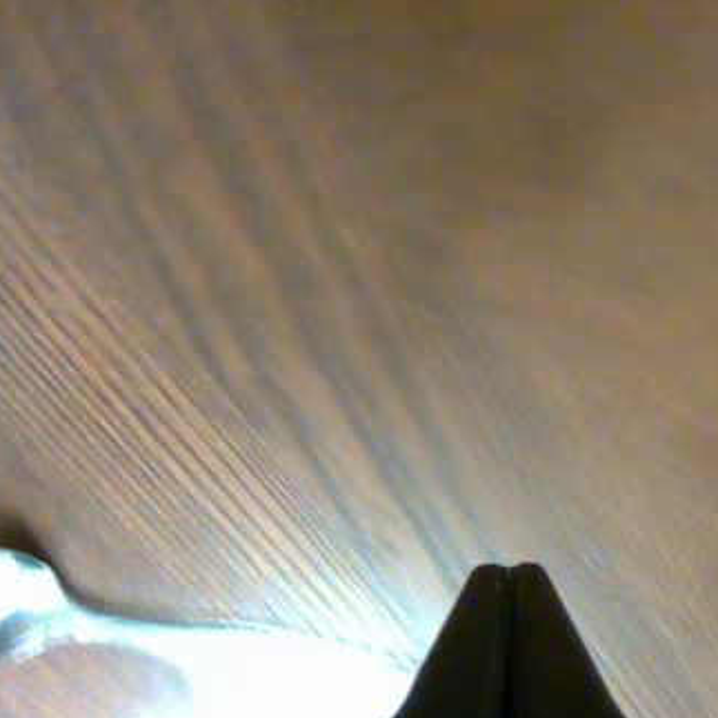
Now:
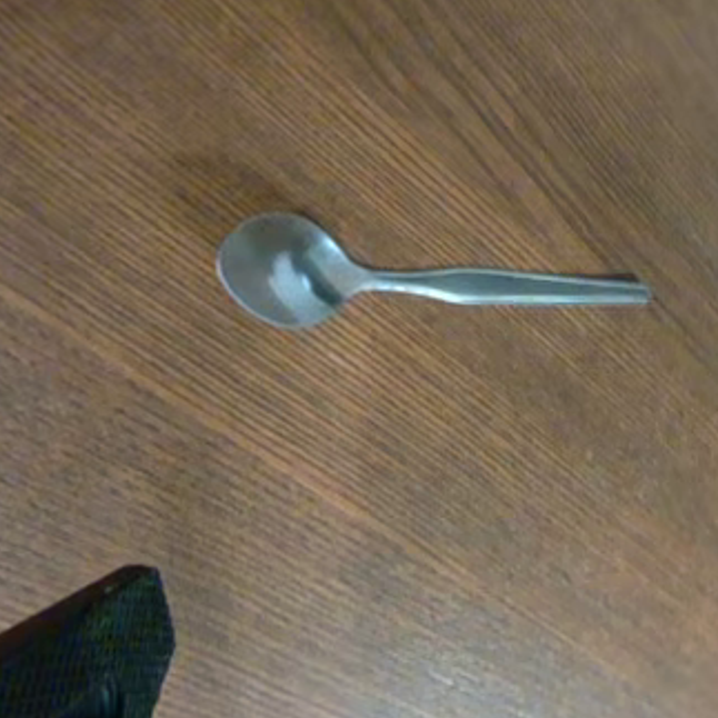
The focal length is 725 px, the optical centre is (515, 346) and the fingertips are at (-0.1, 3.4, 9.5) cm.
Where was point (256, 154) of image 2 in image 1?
out of view
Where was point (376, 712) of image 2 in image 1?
out of view
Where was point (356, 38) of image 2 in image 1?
[183, 297]
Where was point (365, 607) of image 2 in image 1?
out of view
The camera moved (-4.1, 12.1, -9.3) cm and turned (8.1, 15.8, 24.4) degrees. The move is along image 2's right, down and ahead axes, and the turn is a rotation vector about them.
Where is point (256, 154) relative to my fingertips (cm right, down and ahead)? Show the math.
In image 1: out of view, so can't triangulate
Estimated depth ≈ 18.0 cm
Right of the camera = (x - centre x) · depth / focal length = (256 - 515) · 18.0 / 725 = -6.4 cm
Down from the camera = (y - centre y) · depth / focal length = (154 - 346) · 18.0 / 725 = -4.8 cm
Offset = (right, down, depth) - fingertips = (-6.4, -4.8, 18.0) - (-0.1, 3.4, 9.5) = (-6.3, -8.2, 8.5) cm
Would closing now pinch that exact spot? no
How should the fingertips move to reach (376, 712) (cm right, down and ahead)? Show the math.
In image 1: out of view, so can't triangulate
Estimated depth ≈ 19.2 cm
Right of the camera = (x - centre x) · depth / focal length = (376 - 515) · 19.2 / 725 = -3.7 cm
Down from the camera = (y - centre y) · depth / focal length = (712 - 346) · 19.2 / 725 = 9.7 cm
Offset = (right, down, depth) - fingertips = (-3.7, 9.7, 19.2) - (-0.1, 3.4, 9.5) = (-3.6, 6.3, 9.7) cm
Would closing now pinch that exact spot? no
